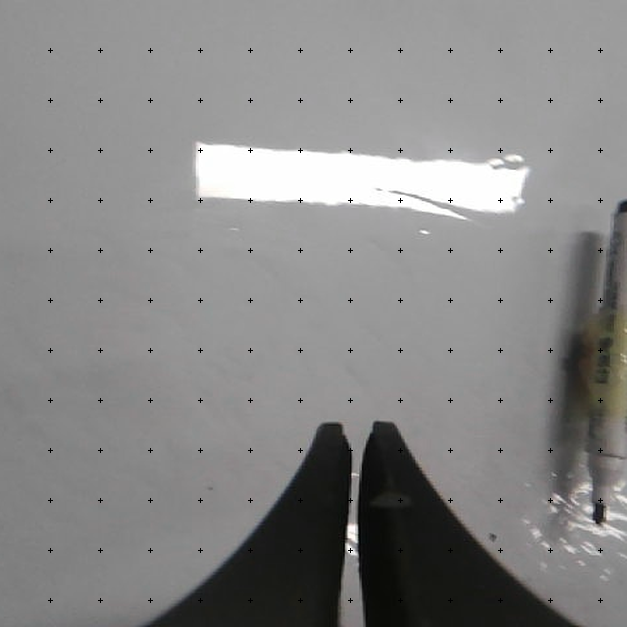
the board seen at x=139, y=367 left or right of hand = left
